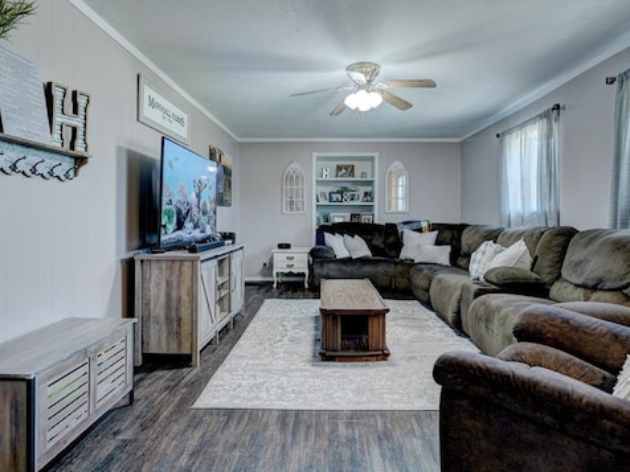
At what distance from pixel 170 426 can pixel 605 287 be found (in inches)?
115

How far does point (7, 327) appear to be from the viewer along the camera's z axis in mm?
1977

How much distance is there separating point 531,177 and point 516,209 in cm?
46

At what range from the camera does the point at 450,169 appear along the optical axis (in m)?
7.02

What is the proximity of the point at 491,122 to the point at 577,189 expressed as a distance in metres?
2.30

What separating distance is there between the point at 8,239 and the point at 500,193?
16.8ft

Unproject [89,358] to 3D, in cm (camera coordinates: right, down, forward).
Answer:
(-110, 60, 197)

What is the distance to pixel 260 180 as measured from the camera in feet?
23.2

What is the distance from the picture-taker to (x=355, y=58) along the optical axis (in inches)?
131

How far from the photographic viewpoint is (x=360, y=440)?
2.09 metres

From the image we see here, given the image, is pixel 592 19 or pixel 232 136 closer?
pixel 592 19

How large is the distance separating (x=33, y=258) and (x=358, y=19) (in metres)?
2.44

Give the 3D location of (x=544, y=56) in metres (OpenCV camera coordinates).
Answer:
(1.95, -1.53, 3.32)

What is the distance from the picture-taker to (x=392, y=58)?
3322 mm

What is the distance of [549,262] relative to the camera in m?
3.49

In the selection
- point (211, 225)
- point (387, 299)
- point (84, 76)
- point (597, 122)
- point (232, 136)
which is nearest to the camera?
point (84, 76)

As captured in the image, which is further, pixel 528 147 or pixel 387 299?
pixel 387 299

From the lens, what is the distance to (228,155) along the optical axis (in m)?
6.27

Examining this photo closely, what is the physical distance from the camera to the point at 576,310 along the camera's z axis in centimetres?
208

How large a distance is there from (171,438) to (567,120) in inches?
166

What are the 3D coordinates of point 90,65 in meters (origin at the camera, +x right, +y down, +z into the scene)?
(-1.48, -1.13, 2.63)

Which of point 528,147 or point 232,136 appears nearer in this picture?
point 528,147

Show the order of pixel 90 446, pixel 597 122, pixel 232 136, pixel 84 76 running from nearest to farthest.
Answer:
pixel 90 446, pixel 84 76, pixel 597 122, pixel 232 136
